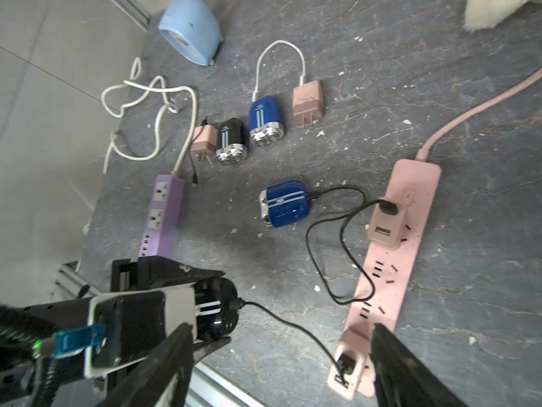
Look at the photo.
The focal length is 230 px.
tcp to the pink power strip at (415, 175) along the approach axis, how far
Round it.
roughly 7 in
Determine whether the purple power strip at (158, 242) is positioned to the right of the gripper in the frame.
no
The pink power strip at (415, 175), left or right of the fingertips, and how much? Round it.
right: 5 in
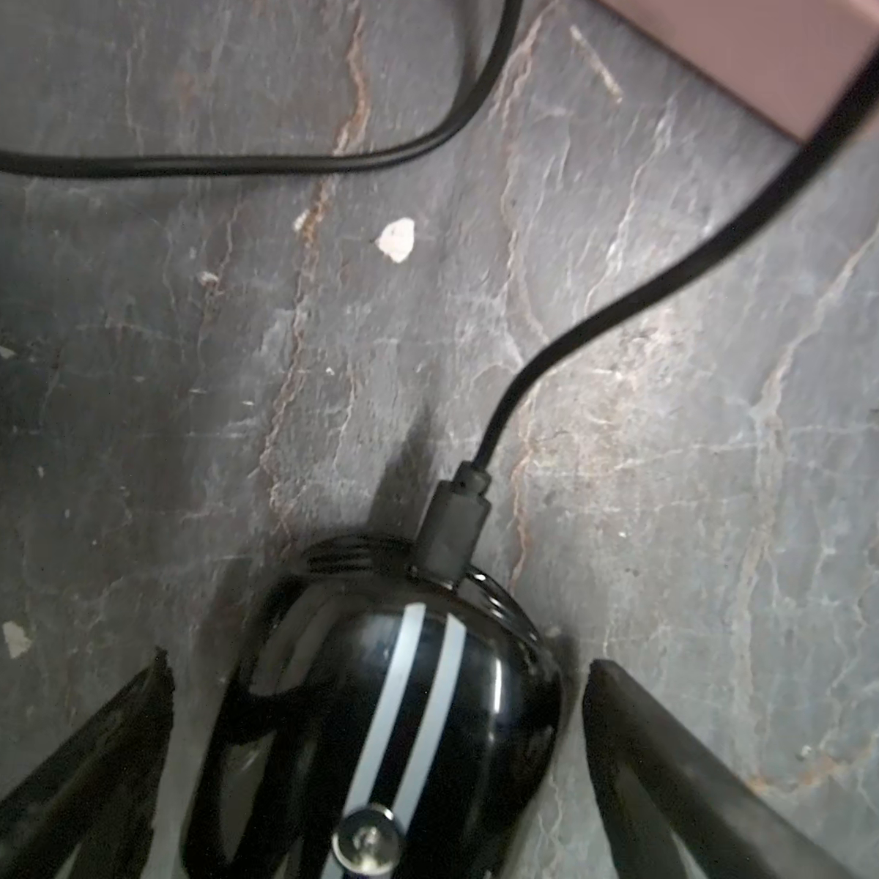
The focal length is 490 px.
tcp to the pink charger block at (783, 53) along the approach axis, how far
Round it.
roughly 1 in
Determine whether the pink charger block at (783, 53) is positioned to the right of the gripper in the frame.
yes
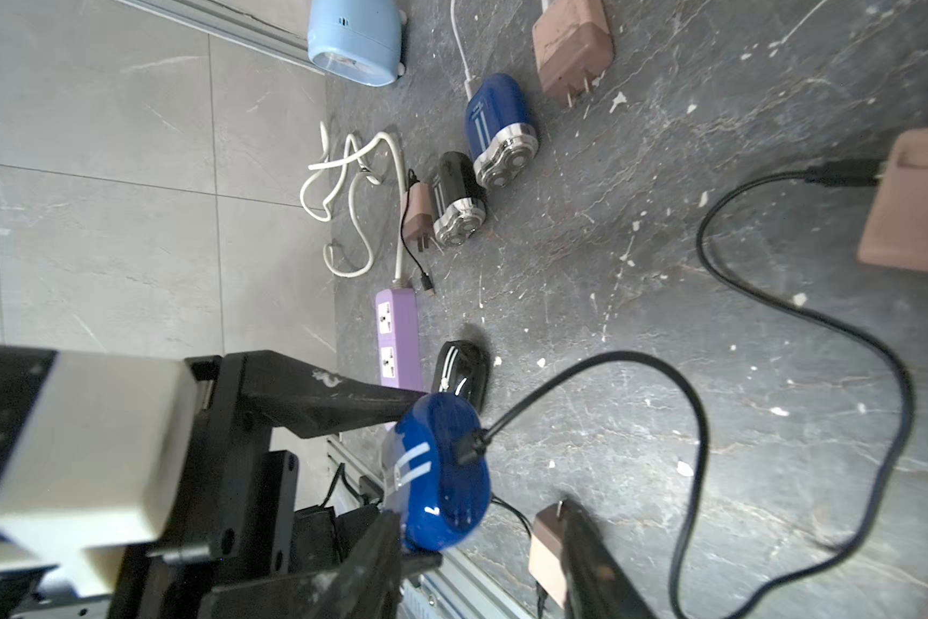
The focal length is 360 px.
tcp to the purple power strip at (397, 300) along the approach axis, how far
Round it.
roughly 13 in
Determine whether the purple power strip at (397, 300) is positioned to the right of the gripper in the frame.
no
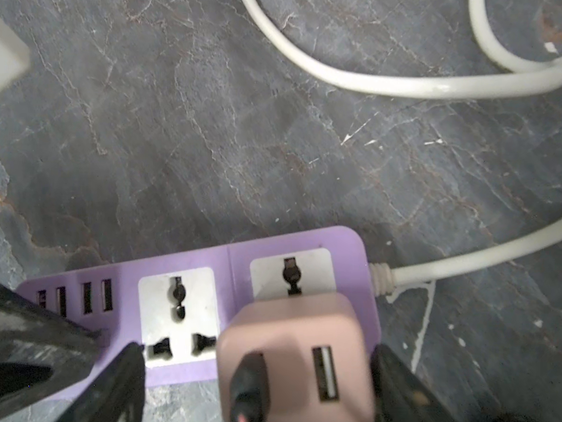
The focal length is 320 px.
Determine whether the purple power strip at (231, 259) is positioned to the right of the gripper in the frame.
no
